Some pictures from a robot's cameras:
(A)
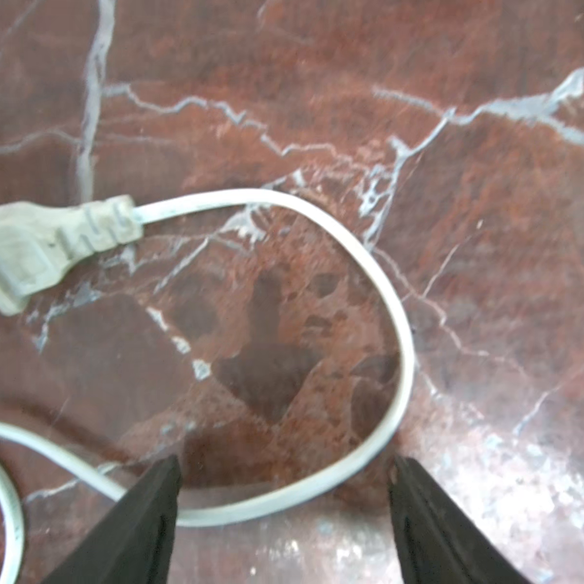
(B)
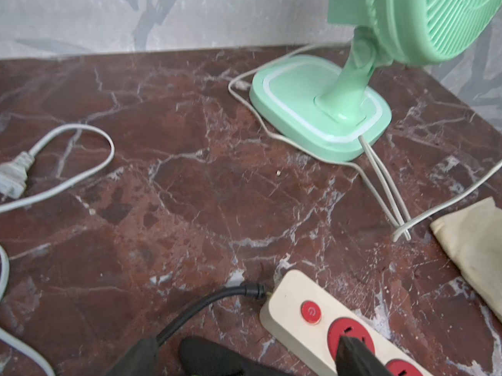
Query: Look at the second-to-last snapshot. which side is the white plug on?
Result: left
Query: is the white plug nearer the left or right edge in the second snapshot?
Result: left
